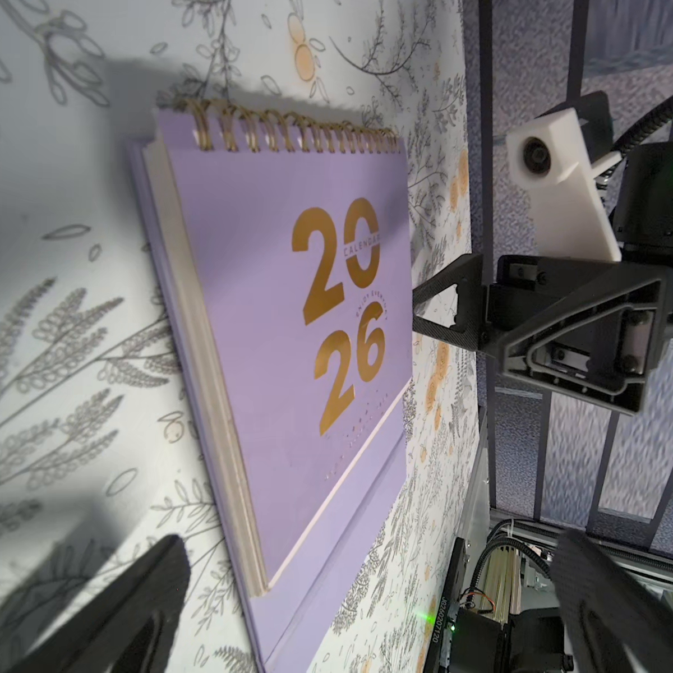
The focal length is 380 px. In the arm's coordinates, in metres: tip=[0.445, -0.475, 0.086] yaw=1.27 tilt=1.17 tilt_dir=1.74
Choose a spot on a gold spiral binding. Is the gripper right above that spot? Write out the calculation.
Gold spiral binding: pixel (314, 138)
Where the gripper would land: (205, 501)
Error right in the image ≈ 0.036 m
Error up in the image ≈ 0.116 m
Image right, in the arm's axes = (cos(yaw), sin(yaw)) = (cos(1.27), sin(1.27)) = (0.296, 0.955)
Image up, in the arm's axes = (-sin(yaw), cos(yaw)) = (-0.955, 0.296)
Move = error right * image right + error up * image up = 0.036 * (0.296, 0.955) + 0.116 * (-0.955, 0.296) = (-0.100, 0.069) m
Goal = tip + move = (0.445, -0.475) + (-0.100, 0.069) = (0.345, -0.406) m
Distance to move = sqrt((-0.100)^2 + 0.069^2) = 0.121 m
Lined up (within 0.02 m)? 0.121 >= 0.02, so no
